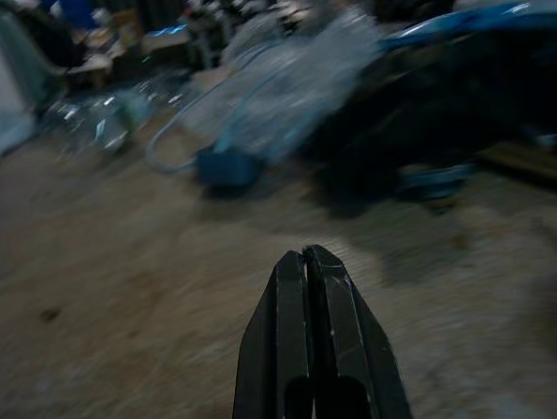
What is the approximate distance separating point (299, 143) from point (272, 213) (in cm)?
5.3

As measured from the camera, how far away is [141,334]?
0.636 ft

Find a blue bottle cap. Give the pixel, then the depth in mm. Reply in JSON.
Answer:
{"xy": [227, 166], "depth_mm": 271}

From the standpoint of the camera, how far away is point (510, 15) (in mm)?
271

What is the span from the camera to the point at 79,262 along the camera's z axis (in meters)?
0.24

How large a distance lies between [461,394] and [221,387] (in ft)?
0.33

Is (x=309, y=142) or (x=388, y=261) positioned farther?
(x=309, y=142)

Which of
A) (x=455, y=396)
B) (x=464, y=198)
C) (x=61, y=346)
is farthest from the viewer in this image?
(x=464, y=198)

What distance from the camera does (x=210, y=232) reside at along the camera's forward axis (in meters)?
0.26

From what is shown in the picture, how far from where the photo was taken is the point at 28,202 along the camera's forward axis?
32.0 centimetres

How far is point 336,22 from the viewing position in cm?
33.0

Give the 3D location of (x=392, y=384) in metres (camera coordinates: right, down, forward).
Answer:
(0.019, 0.030, 0.065)

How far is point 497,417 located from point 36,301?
0.780 ft

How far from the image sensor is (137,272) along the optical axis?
0.23 m

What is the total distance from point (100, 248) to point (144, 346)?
0.309 ft

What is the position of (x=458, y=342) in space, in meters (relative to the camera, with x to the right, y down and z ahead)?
(0.081, 0.060, 0.171)

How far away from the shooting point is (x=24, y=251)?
26.1cm

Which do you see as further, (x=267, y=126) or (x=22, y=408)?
(x=267, y=126)
